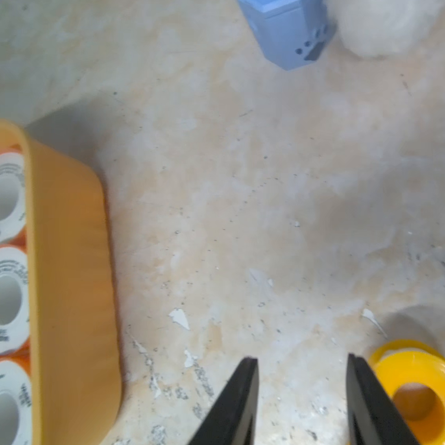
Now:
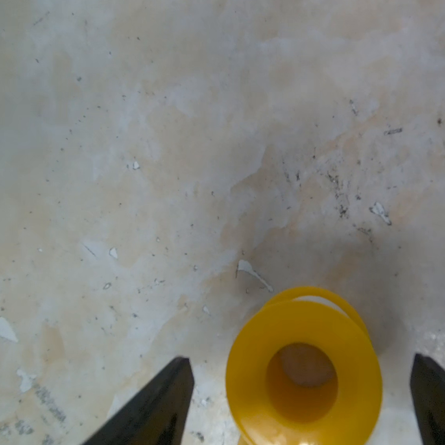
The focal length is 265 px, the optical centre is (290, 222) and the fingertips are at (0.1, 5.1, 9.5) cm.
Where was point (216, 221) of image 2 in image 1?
[351, 276]
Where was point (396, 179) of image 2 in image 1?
out of view
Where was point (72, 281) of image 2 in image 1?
[236, 295]
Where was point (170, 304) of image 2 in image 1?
[306, 329]
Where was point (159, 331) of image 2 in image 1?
[295, 347]
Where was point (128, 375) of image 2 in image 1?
[266, 374]
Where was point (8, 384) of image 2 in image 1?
[176, 359]
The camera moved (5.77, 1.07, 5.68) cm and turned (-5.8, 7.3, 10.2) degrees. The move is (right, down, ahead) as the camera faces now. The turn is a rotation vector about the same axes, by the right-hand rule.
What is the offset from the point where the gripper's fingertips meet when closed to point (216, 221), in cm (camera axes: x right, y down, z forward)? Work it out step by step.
In image 1: (351, 276)
Lens distortion: small
Corrected for the turn = (351, 276) rotated by (5.8, -7.3, -10.2) degrees = (322, 240)
Shift in x = 322 - 216 = 106 px
Pixels from centre = 322 - 290 = 32 px
Depth = (focal length × move right - pixels from centre × move ahead) / shift = (265 × 5.77 - 32 × 5.68) / 106 = (1529.05 - 181.76) / 106 = 1347.29 / 106 = 12.7 cm
Right of the camera = (x - centre x) × depth / focal length = (216 - 290) × 12.7 / 265 = -3.5 cm
Down from the camera = (y - centre y) × depth / focal length = (221 - 222) × 12.7 / 265 = 0.0 cm
Offset = (right, down, depth) - fingertips = (-3.5, 0.0, 12.7) - (0.1, 5.1, 9.5) = (-3.6, -5.1, 3.2) cm
If I closed now, would that point be between the fingertips? no
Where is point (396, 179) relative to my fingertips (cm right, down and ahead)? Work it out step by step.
In image 1: out of view, so can't triangulate
Estimated depth ≈ 11.8 cm
Right of the camera = (x - centre x) × depth / focal length = (396 - 290) × 11.8 / 265 = 4.7 cm
Down from the camera = (y - centre y) × depth / focal length = (179 - 222) × 11.8 / 265 = -1.9 cm
Offset = (right, down, depth) - fingertips = (4.7, -1.9, 11.8) - (0.1, 5.1, 9.5) = (4.6, -7.0, 2.3) cm
If I closed now, would that point be between the fingertips? no
